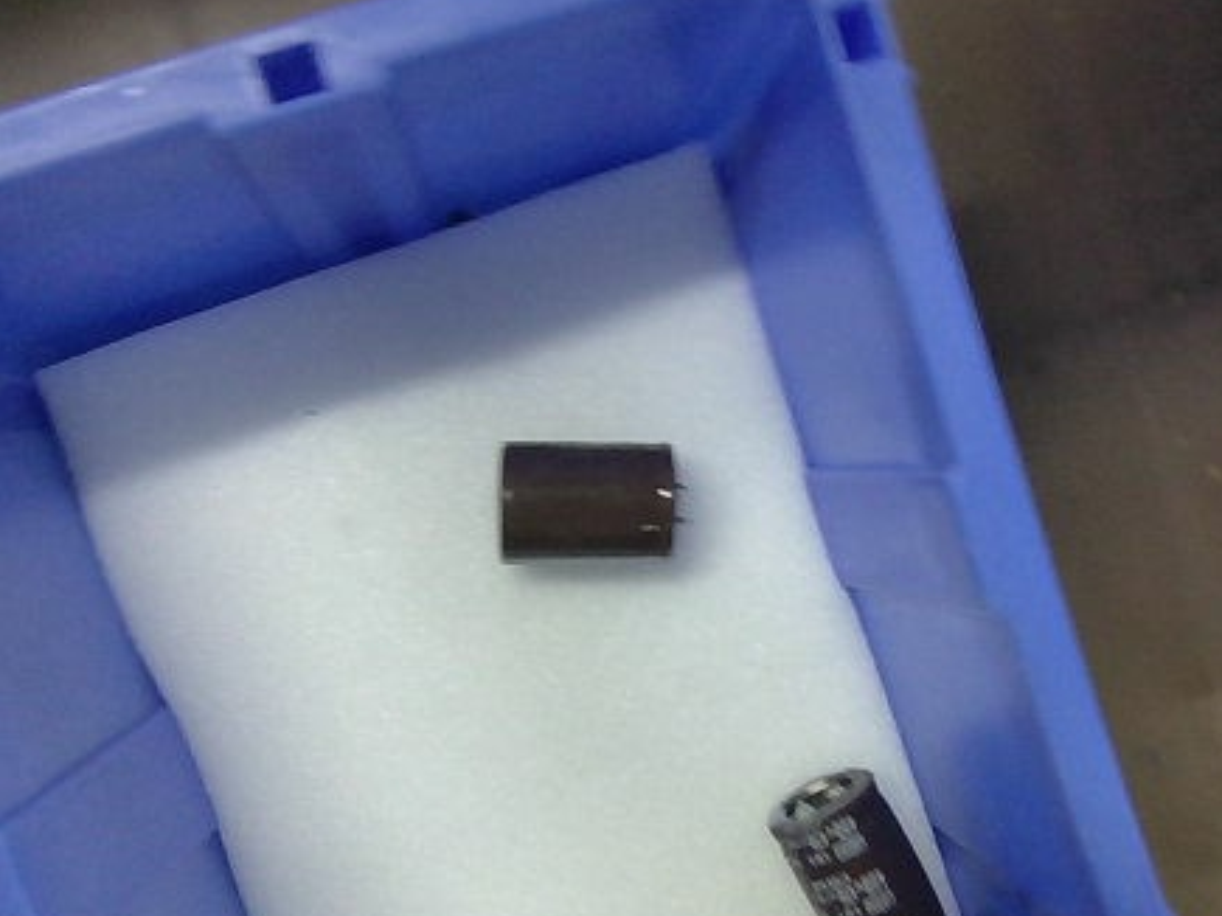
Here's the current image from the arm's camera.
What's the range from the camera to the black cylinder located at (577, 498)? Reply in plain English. Maybe 12.4 inches.
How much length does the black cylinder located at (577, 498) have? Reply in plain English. Estimated 1.7 inches.
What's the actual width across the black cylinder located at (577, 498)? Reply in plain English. Close to 1.1 inches.
